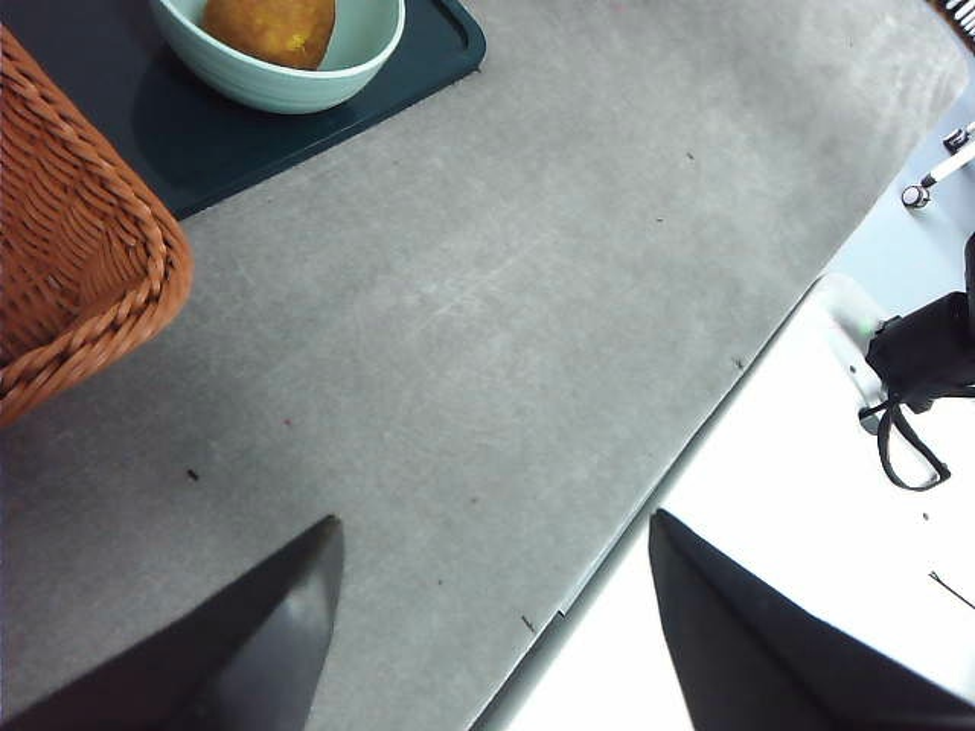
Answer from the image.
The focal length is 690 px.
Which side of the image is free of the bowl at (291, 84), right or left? Right
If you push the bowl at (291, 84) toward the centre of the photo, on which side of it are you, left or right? Left
